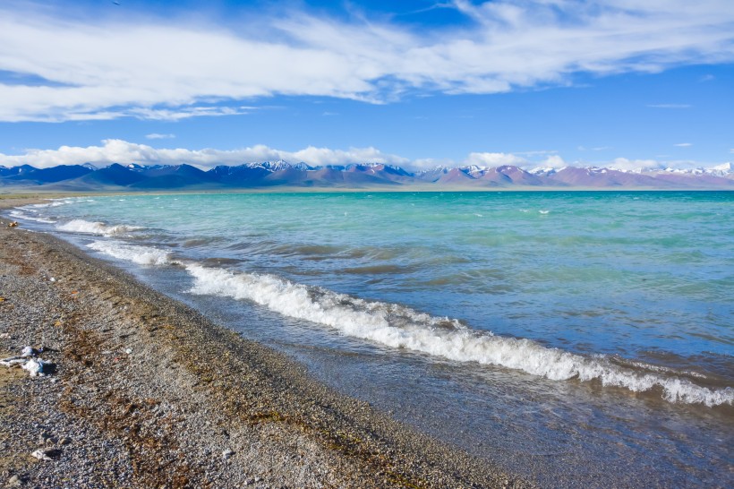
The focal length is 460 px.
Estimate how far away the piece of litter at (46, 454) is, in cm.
425.0
